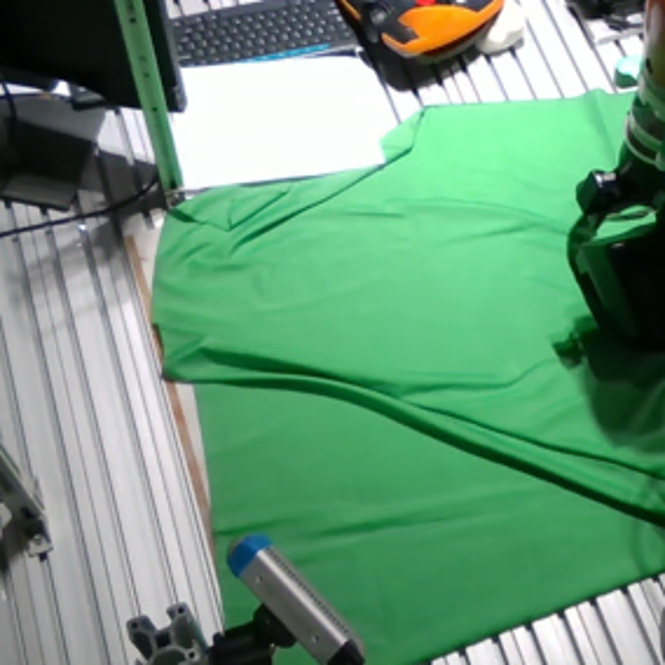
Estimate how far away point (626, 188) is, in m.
1.26
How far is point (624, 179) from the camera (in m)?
1.24
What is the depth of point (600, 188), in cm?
123.4
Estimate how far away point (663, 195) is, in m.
1.33
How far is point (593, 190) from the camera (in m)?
1.25
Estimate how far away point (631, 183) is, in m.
1.25
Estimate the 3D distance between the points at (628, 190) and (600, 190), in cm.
3.9
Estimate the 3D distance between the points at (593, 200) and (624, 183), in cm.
4.0
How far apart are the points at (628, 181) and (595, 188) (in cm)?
4.0
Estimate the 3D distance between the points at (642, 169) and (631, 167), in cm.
1.6
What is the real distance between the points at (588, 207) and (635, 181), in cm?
6.2
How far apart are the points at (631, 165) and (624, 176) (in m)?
0.03
